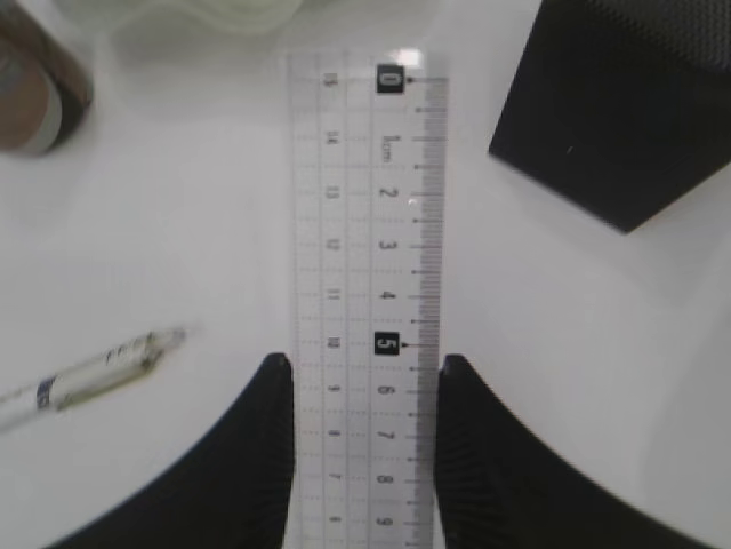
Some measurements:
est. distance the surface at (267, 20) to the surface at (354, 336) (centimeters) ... 18
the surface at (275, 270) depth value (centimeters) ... 26
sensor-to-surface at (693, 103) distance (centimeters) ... 15
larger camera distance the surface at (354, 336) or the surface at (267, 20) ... surface at (267, 20)
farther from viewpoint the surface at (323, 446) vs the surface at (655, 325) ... surface at (655, 325)
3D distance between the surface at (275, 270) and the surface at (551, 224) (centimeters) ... 13
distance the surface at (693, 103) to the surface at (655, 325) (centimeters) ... 11
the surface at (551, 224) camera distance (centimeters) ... 25
